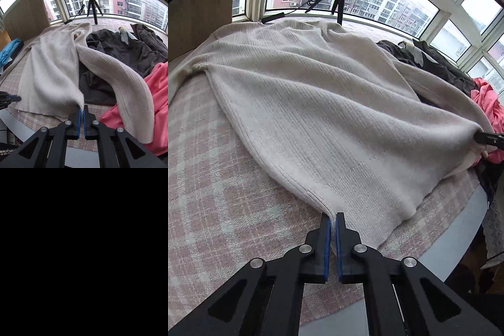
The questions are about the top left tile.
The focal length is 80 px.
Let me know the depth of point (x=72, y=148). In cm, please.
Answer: It's 13.8 cm away.
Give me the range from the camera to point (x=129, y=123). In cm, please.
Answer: I'd estimate 11.9 cm.
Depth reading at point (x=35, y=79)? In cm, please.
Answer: The depth is 21.0 cm.
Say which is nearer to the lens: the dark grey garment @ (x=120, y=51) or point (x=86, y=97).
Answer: I'd say point (x=86, y=97).
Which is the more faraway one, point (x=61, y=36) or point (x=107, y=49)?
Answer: Point (x=61, y=36) is deeper.
